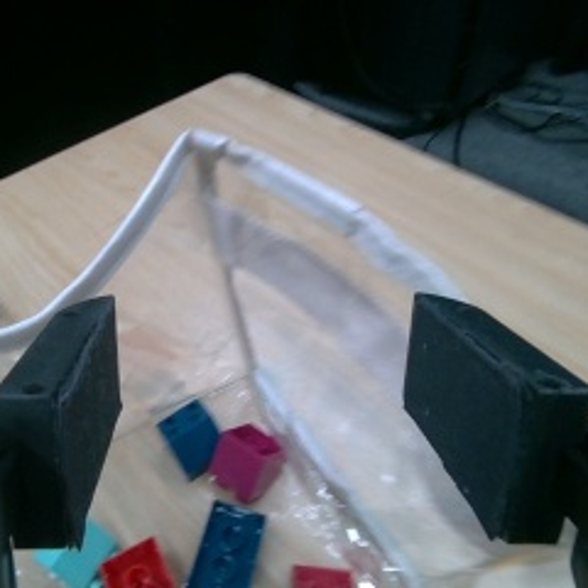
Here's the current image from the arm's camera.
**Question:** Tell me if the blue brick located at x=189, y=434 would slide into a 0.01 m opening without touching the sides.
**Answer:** No

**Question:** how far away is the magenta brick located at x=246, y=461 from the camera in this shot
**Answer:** ~0.300 m

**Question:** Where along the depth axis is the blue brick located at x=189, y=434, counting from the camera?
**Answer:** ~0.316 m

